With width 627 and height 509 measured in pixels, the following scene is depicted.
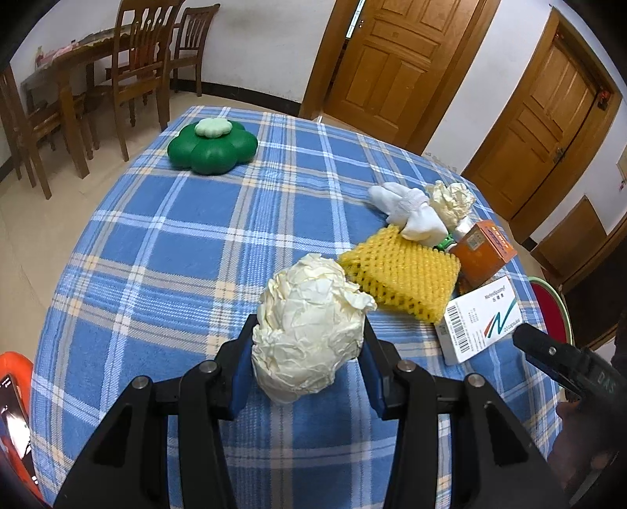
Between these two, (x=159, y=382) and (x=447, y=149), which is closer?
(x=159, y=382)

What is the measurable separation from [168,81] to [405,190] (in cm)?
164.1

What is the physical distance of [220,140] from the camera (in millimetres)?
204

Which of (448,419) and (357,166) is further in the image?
(357,166)

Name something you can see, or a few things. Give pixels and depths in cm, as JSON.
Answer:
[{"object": "white glove", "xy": [407, 212], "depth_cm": 19.9}, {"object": "blue plaid table", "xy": [156, 274], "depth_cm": 14.1}, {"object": "crumpled cream paper ball", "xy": [309, 329], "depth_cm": 8.9}, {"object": "green flower-shaped container", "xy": [211, 147], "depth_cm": 19.6}]

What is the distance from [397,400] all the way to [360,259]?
0.118 meters

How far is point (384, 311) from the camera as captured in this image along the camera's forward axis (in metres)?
0.171

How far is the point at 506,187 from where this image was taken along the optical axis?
1.594m

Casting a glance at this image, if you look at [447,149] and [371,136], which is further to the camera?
[371,136]

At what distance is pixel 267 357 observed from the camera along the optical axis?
89 mm

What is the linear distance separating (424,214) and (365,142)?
8.69 inches

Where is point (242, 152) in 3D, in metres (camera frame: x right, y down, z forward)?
(-0.069, -0.107, 0.219)

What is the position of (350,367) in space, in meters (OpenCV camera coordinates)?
(0.025, 0.068, 0.140)

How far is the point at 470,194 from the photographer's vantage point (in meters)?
0.208

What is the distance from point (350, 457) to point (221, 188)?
0.231m

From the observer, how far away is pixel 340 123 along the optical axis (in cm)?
180.1

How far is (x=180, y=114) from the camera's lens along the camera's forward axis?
138.7 cm

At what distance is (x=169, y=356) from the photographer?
0.377ft
